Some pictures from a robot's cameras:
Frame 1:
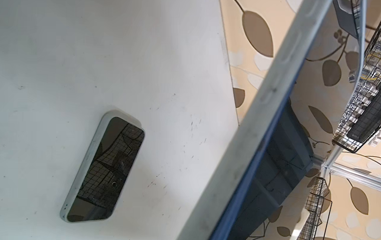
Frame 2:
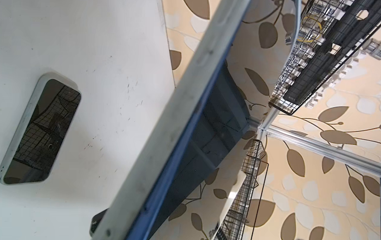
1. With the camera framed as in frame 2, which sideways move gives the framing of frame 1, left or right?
left
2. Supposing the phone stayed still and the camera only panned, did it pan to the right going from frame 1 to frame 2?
yes
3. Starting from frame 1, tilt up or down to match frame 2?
down
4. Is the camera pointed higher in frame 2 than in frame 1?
no
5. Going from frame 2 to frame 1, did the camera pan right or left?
left
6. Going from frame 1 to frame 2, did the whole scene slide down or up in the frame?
up
